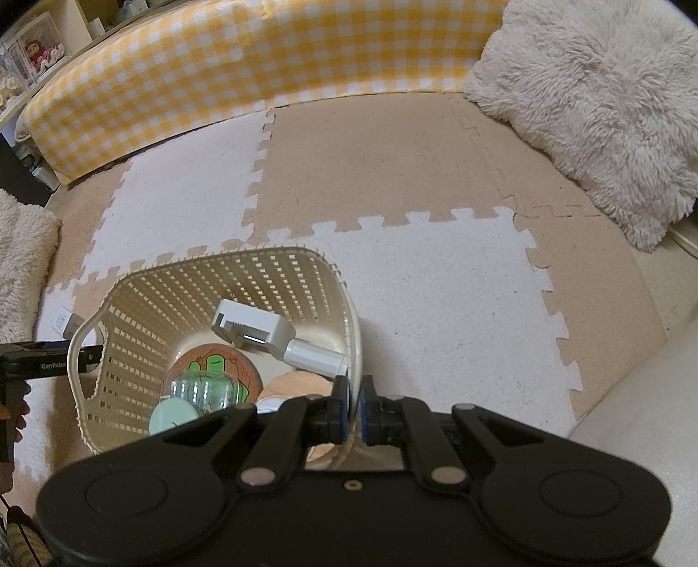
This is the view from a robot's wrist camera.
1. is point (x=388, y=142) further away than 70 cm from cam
No.
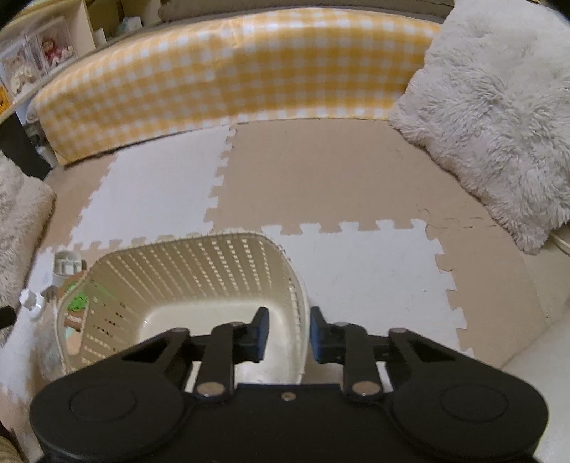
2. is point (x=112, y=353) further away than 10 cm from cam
Yes.
